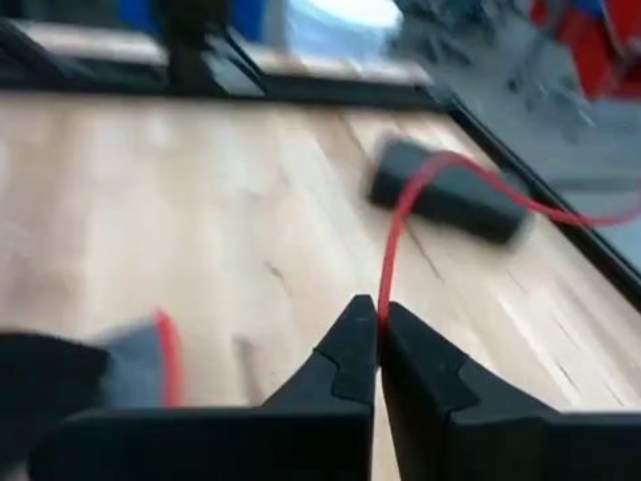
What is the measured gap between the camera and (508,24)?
3.50m

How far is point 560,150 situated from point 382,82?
2296mm

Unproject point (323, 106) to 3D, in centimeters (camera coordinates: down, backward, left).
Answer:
(-17.2, -55.3, -0.5)

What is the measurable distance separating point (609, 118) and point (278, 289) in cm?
355.1

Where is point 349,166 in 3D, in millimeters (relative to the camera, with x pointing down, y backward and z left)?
(-80, -465, -31)

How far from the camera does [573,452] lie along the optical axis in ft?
0.12

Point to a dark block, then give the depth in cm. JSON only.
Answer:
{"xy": [450, 194], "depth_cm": 39.5}

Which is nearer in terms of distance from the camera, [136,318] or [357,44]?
[136,318]

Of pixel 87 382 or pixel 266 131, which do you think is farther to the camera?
pixel 266 131

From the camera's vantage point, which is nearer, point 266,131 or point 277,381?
point 277,381

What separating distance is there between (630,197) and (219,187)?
98.89 inches

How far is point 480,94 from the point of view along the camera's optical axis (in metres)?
2.89

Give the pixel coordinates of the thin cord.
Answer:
(397, 226)

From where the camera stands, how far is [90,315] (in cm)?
27.5

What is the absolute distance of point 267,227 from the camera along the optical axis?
368 mm

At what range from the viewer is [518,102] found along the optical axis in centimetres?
292.4

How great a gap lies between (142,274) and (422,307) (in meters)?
0.21

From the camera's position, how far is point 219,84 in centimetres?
50.1

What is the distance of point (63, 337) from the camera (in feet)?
0.86
